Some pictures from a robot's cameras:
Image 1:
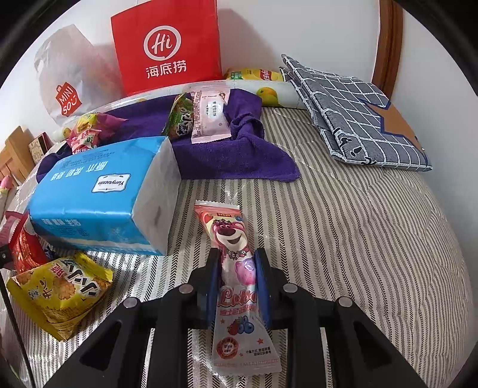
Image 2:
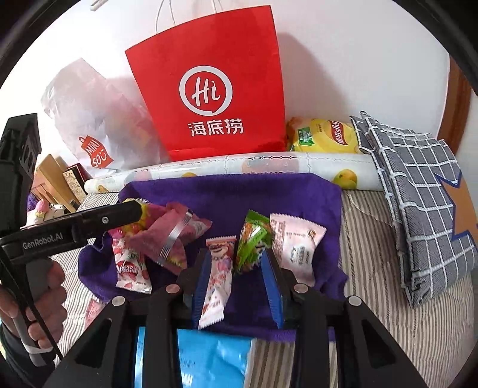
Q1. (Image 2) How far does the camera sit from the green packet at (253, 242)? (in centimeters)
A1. 17.0 centimeters.

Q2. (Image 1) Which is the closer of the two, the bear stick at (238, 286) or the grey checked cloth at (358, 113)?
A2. The bear stick.

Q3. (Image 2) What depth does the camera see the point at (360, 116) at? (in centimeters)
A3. 29.5 centimeters.

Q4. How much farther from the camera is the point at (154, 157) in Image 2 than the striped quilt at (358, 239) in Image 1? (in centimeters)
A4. 22.3 centimeters.

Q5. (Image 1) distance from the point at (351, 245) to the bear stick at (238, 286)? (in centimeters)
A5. 10.2 centimeters.

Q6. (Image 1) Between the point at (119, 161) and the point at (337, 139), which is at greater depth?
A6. The point at (337, 139).

